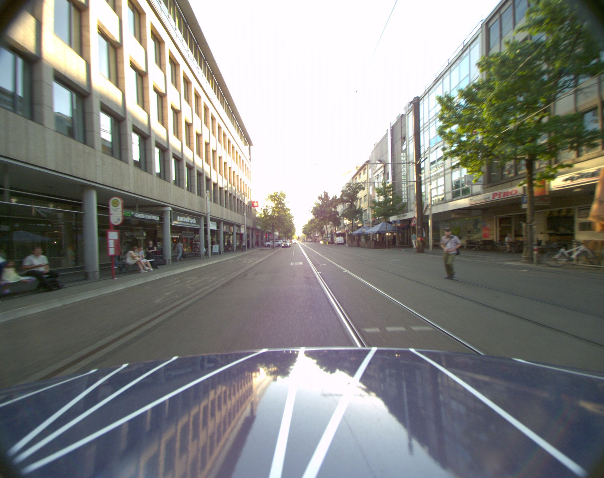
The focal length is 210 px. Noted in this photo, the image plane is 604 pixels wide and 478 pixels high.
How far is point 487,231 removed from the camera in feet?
53.5

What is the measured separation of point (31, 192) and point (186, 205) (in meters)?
7.30

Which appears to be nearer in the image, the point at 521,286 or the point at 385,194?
the point at 521,286

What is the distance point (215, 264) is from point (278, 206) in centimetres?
2587

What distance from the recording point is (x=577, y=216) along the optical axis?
1106 centimetres

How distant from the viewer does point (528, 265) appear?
955 cm

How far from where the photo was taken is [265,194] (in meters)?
41.3

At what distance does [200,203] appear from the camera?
17894 mm

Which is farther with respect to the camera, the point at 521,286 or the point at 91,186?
the point at 91,186

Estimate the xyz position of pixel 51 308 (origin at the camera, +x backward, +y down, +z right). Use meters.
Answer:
(-5.28, 1.67, -6.27)

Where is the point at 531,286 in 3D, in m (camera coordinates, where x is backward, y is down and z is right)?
(-6.37, 1.36, 6.86)

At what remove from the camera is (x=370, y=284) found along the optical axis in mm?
7510

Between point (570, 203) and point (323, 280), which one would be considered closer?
point (323, 280)

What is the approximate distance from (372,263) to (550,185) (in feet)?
29.3

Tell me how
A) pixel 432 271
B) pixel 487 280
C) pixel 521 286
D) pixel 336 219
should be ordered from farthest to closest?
pixel 336 219, pixel 432 271, pixel 487 280, pixel 521 286

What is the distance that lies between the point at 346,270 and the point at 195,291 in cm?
692

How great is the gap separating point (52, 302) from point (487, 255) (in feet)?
67.5

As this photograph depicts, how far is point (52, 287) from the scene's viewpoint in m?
6.72

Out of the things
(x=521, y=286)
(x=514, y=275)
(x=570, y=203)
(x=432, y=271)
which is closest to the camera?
(x=521, y=286)

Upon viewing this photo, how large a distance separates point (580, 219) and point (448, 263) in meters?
10.1

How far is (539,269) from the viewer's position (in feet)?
28.4

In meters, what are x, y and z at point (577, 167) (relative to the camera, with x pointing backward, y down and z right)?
(-10.93, -3.77, 14.12)

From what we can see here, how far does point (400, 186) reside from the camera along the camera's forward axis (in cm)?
2985
